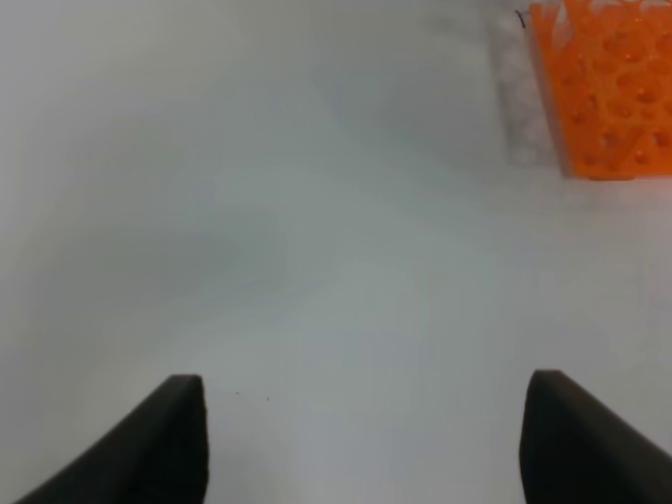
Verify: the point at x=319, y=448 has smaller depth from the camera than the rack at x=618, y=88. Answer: Yep
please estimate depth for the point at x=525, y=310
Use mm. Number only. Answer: 396
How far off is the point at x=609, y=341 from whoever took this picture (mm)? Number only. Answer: 385
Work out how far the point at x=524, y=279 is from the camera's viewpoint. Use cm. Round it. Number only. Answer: 41
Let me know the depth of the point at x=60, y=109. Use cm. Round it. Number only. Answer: 48
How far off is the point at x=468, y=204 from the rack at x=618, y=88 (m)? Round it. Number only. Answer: 0.12
